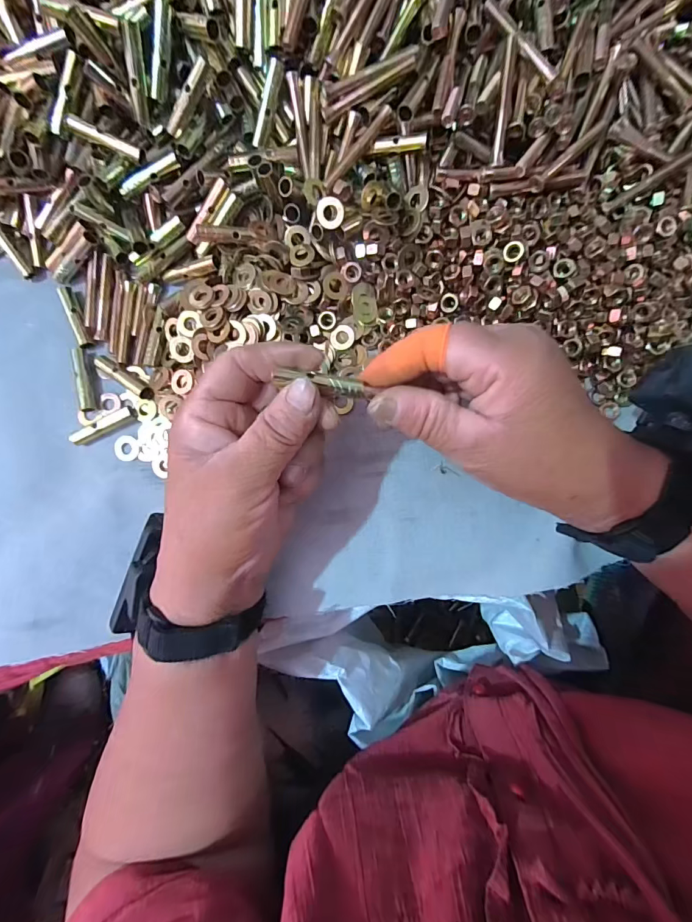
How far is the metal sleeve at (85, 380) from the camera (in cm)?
27.3
